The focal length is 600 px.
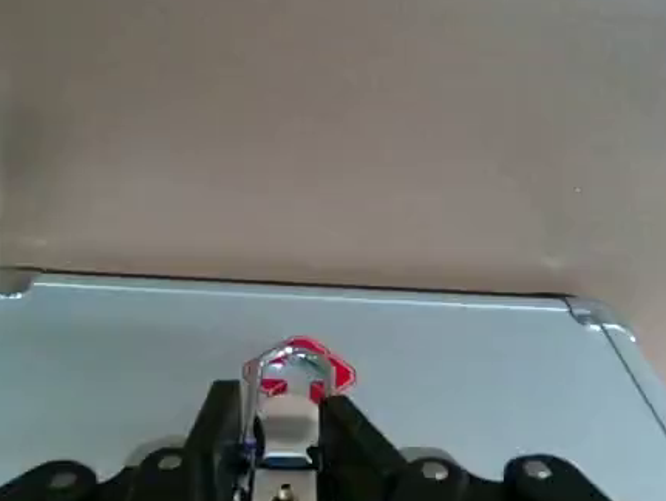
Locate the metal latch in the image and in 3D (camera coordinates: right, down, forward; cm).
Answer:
(288,446), at (-1.1, 4.9, 15.4)

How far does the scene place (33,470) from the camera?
0.105 meters

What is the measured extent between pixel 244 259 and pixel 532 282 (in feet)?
0.377

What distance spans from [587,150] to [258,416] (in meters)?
0.145

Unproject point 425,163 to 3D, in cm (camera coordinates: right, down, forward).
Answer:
(3.3, -3.2, 21.5)

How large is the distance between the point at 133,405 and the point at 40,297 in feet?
0.232

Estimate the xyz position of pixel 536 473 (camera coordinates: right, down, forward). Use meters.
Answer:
(0.036, 0.039, 0.107)

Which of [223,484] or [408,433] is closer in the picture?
[223,484]

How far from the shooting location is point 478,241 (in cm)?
23.2

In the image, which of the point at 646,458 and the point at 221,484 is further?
the point at 646,458

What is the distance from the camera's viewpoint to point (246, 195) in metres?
0.221

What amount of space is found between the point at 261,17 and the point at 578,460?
0.532 ft

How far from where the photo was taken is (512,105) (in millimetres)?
203

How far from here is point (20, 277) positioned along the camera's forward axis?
22.9 cm

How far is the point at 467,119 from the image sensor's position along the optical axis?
20.6 centimetres

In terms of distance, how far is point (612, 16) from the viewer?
0.188 meters

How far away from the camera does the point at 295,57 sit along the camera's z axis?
194 millimetres

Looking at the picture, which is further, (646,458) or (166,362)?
(166,362)
